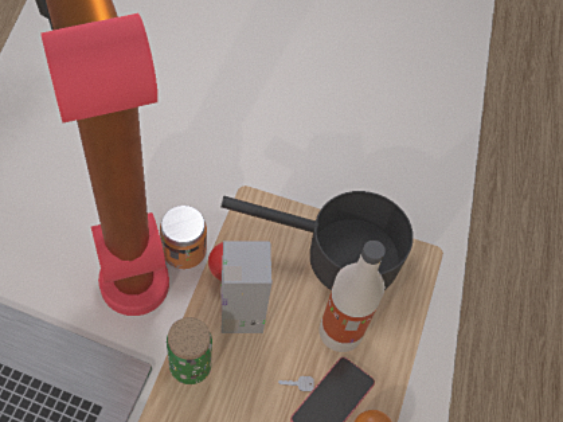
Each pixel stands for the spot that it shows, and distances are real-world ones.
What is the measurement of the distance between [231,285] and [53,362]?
35.6cm

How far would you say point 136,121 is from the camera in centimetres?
89.0

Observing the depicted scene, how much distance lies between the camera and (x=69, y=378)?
1262 millimetres

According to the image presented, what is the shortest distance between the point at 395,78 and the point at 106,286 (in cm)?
76.4

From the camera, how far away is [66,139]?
5.026 feet

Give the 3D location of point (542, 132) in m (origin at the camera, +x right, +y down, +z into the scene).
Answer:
(0.829, -0.249, 2.623)

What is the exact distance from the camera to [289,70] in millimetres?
1670

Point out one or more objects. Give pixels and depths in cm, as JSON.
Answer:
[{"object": "phone", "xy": [332, 401], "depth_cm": 129.1}, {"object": "box", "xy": [245, 286], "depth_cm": 118.8}, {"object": "pot", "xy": [345, 231], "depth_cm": 146.9}, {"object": "bottle", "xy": [354, 300], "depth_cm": 118.2}]

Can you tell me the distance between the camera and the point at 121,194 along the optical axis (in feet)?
3.282

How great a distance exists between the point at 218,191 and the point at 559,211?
4.477ft

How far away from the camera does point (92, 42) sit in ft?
2.524

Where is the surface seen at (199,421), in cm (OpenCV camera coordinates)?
(-13.5, 34.8, 125.8)

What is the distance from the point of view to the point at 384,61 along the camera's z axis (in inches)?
67.08

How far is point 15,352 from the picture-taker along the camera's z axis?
50.25 inches
